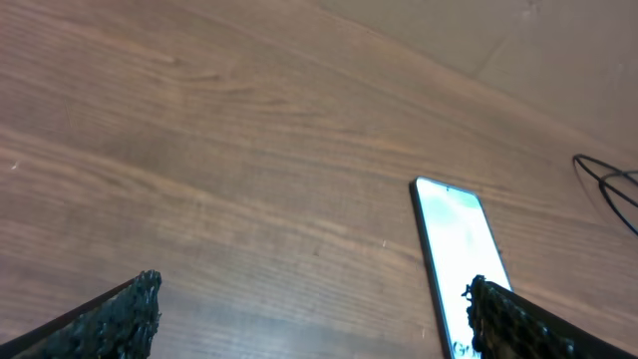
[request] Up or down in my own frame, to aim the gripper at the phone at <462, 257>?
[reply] Down
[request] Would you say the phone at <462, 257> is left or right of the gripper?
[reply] Right
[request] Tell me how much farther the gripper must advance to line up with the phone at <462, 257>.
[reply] About 13.4 centimeters
